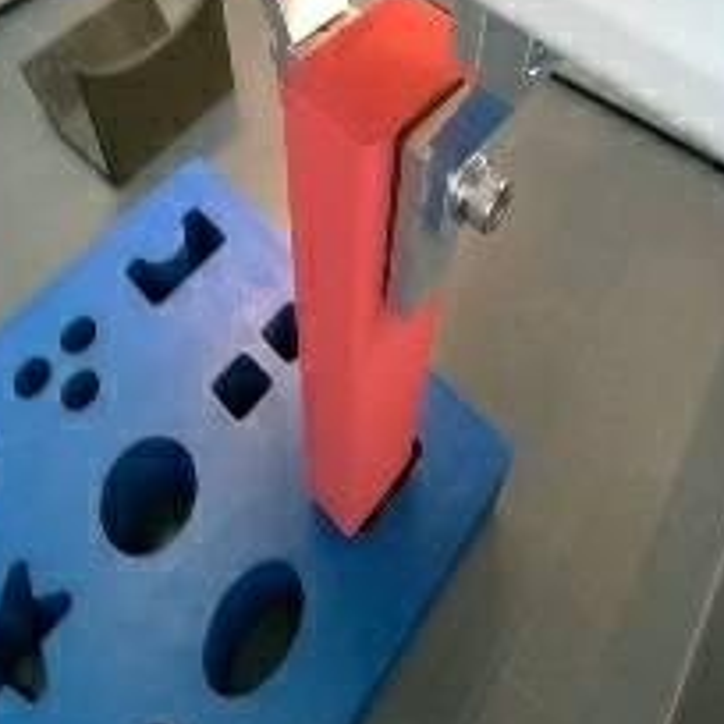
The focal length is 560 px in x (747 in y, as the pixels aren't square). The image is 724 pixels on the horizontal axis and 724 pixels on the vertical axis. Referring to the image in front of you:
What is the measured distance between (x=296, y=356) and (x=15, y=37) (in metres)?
0.386

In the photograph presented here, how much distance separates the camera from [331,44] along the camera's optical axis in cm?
12.7

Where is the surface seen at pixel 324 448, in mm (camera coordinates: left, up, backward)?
(14, -24, -202)

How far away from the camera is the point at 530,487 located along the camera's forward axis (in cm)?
29.9

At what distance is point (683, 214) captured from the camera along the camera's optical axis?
1.270 ft

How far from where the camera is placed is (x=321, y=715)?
0.205 metres

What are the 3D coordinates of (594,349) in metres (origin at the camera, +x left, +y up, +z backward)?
(-0.138, 0.006, -0.338)

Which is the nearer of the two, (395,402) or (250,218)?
(395,402)

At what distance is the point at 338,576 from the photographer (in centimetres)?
22.7

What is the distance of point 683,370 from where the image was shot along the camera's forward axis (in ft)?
1.090

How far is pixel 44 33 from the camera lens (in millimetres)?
478

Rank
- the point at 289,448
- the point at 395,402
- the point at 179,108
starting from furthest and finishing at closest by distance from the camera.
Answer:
1. the point at 179,108
2. the point at 289,448
3. the point at 395,402

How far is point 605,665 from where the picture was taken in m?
0.262

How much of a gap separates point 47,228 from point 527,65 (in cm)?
37.5

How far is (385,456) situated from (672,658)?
16.3 centimetres

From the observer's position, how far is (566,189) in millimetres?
396

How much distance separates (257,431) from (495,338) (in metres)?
0.158

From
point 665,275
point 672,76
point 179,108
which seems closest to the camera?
point 672,76

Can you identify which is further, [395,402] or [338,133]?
[395,402]

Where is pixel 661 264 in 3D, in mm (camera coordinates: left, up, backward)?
(-194, 48, -367)

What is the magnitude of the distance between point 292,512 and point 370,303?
0.110 meters

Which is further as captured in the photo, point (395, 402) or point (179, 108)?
point (179, 108)

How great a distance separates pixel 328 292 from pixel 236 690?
0.167 m
